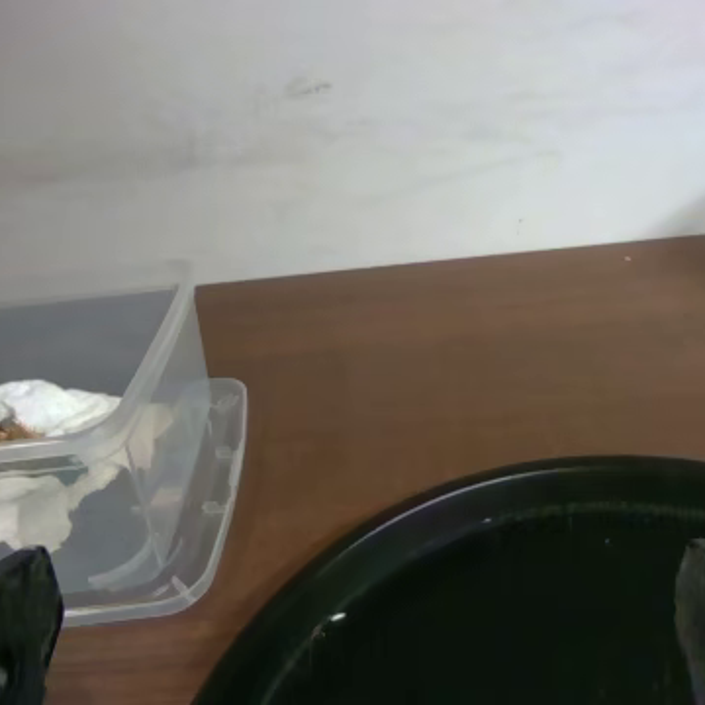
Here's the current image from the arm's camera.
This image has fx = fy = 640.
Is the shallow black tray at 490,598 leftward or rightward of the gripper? right
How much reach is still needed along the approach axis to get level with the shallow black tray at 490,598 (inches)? 5.4 inches
